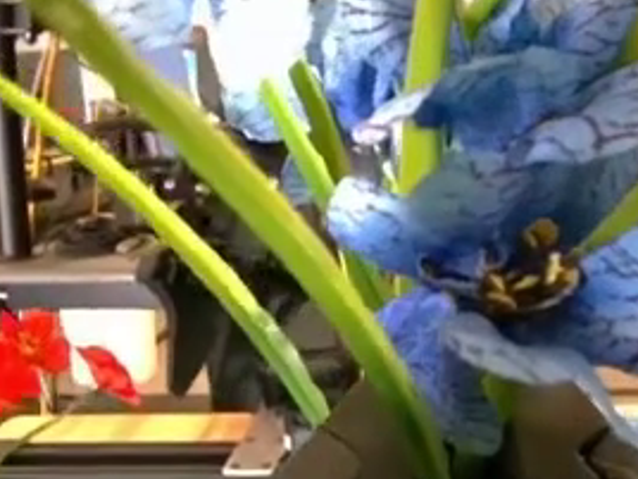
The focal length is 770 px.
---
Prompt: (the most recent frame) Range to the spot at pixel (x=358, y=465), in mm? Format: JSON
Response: {"value_mm": 67}

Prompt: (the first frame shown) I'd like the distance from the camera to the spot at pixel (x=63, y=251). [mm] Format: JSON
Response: {"value_mm": 1191}

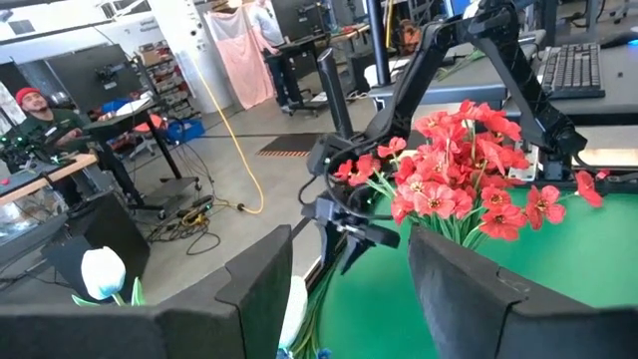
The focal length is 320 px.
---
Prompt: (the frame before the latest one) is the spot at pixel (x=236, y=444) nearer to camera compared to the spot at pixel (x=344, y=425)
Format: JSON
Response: {"value": false}

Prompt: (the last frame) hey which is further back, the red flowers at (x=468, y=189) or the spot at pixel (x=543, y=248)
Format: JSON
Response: {"value": "spot at pixel (x=543, y=248)"}

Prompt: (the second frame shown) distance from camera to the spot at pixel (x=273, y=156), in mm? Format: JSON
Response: {"value_mm": 3680}

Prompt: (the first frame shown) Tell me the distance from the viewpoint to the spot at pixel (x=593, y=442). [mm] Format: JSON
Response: {"value_mm": 70}

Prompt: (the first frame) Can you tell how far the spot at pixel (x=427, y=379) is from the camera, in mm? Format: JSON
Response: {"value_mm": 89}

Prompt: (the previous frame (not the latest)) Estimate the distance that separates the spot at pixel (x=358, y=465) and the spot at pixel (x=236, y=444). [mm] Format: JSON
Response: {"value_mm": 773}

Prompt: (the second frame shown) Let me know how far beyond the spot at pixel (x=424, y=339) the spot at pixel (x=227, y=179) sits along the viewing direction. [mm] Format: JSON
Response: {"value_mm": 3075}

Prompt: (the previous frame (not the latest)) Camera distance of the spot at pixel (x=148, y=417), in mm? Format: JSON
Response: {"value_mm": 901}

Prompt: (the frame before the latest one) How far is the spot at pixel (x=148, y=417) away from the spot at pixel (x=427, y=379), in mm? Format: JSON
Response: {"value_mm": 859}

